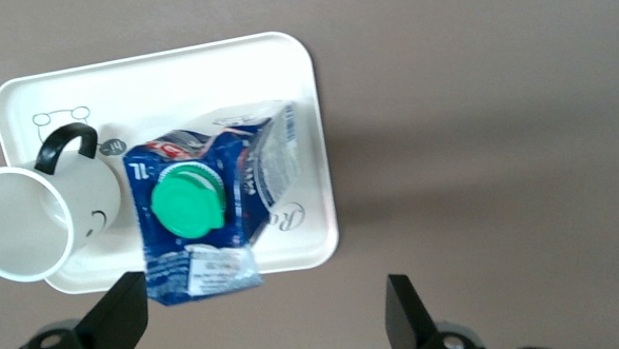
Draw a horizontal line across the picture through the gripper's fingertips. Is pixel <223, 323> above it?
no
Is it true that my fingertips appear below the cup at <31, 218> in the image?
yes
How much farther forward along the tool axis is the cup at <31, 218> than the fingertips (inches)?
8 in
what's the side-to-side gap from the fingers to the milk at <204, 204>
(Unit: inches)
1 in to the left
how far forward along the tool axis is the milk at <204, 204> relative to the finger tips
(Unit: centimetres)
1 cm
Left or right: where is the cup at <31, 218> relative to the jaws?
left
